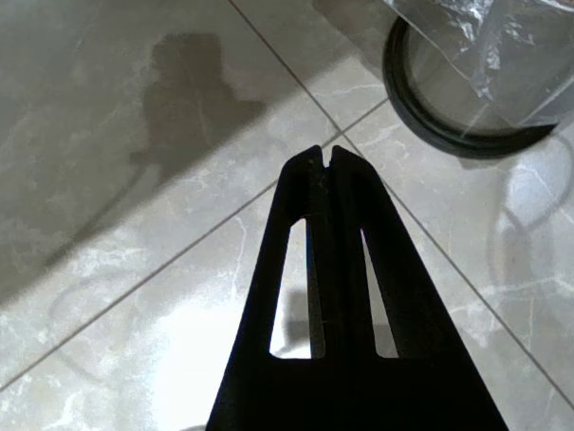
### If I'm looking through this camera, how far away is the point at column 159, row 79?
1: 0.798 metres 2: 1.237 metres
1

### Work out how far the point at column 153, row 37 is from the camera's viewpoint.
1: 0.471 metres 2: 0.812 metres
2

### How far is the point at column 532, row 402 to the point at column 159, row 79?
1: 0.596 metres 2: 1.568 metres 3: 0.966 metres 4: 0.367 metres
1

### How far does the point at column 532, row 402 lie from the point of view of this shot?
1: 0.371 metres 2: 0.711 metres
2

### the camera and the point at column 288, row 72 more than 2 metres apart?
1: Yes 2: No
2

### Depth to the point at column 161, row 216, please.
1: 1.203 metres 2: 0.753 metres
2

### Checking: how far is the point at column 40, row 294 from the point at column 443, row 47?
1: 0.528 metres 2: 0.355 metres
1

